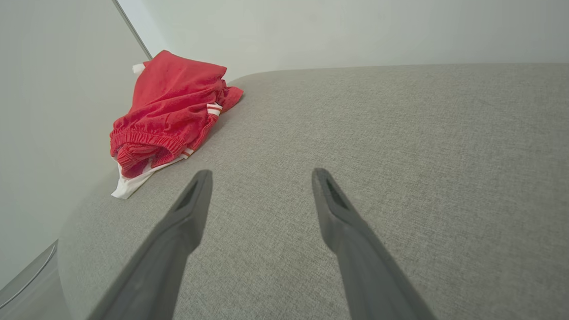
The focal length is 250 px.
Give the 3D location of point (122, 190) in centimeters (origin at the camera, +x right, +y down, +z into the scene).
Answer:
(-22.4, 4.2, 32.8)

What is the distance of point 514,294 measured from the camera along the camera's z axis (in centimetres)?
11.5

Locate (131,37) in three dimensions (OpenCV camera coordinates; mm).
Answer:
(-596, -477, 941)

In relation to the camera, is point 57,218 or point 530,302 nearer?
point 530,302

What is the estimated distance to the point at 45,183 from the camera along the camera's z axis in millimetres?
785

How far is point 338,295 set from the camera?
143 mm

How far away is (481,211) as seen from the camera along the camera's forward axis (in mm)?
148

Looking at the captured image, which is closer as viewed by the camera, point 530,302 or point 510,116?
point 530,302

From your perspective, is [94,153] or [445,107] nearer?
[445,107]

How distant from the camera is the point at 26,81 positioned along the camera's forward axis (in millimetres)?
720

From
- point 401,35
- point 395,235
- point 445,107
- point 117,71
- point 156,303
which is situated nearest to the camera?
point 156,303

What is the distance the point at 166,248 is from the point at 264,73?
1.585 feet

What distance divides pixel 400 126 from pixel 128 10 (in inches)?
45.26

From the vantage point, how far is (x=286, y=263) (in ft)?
0.56

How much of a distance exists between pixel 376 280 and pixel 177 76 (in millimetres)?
392

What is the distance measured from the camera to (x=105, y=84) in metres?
0.90

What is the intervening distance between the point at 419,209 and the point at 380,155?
5.9cm

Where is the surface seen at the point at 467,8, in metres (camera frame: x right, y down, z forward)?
(0.294, -0.244, 0.410)

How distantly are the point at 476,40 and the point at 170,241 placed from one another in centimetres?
55.1

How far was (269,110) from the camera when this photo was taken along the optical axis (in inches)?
13.77

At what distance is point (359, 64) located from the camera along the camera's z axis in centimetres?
57.4

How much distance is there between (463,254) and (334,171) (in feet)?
0.34

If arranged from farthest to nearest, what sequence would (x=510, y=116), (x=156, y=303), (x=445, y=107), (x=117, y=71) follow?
1. (x=117, y=71)
2. (x=445, y=107)
3. (x=510, y=116)
4. (x=156, y=303)
